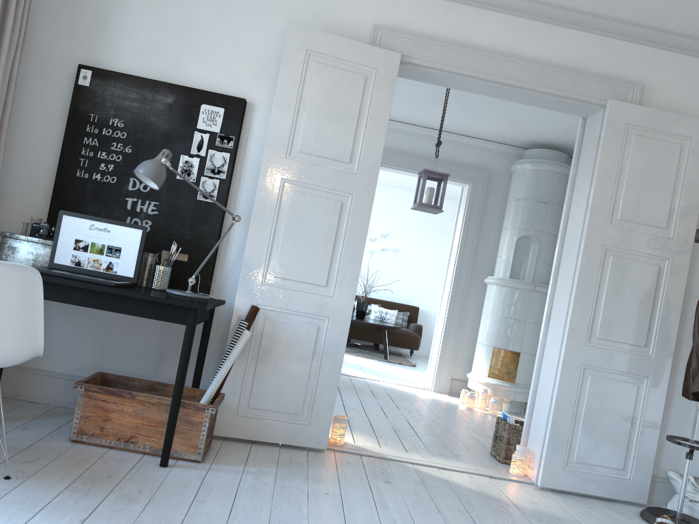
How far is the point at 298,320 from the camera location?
342cm

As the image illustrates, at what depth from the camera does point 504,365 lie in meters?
6.10

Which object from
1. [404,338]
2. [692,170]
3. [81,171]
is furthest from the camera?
[404,338]

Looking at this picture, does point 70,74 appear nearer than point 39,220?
No

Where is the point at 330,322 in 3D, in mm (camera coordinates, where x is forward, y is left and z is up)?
(3454, 111, -281)

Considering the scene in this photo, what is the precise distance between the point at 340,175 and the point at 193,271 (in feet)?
3.29

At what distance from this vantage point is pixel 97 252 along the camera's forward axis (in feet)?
10.1

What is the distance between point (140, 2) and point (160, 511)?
2774 mm

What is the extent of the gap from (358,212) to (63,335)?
1.81 metres

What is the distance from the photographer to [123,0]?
3471 mm

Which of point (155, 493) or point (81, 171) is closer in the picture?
point (155, 493)

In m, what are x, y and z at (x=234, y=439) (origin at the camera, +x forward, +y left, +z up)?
(3.39, 0.64, -0.93)

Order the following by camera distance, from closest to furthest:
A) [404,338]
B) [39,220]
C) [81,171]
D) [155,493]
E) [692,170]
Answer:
[155,493] → [39,220] → [81,171] → [692,170] → [404,338]

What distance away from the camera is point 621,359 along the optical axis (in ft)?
11.8

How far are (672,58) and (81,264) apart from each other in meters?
3.63

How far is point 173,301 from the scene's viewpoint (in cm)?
272

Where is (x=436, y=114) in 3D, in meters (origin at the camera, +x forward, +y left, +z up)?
(6.06, -0.87, 1.59)

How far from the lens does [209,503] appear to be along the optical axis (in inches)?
95.9

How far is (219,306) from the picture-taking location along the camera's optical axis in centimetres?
315

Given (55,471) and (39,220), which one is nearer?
(55,471)

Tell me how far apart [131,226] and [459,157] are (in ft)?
14.5

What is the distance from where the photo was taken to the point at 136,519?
2.17 m

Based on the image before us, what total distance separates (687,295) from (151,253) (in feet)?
10.4
